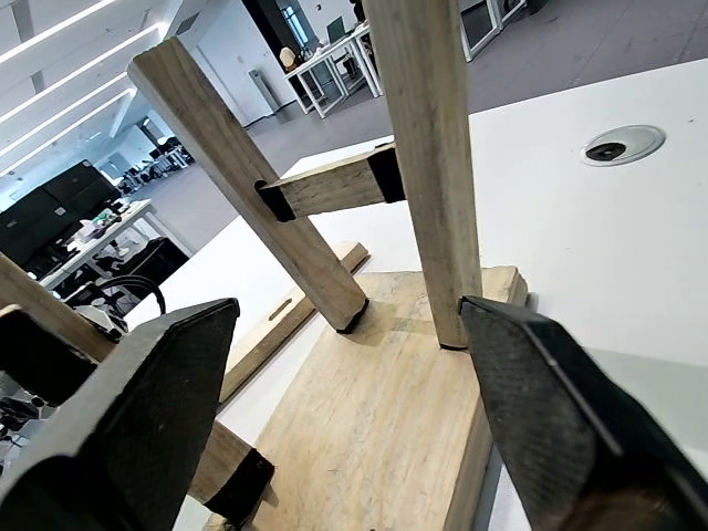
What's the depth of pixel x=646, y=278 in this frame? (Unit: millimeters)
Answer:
Depth: 194 mm.
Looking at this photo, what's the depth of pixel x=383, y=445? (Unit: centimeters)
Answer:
Around 18.0 cm.
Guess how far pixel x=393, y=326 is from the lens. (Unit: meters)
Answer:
It's roughly 0.238 m from the lens.
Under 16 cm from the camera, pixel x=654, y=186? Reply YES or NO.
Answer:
NO
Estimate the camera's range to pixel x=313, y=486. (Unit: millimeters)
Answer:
Around 185 mm.
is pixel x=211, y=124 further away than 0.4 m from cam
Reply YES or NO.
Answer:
NO
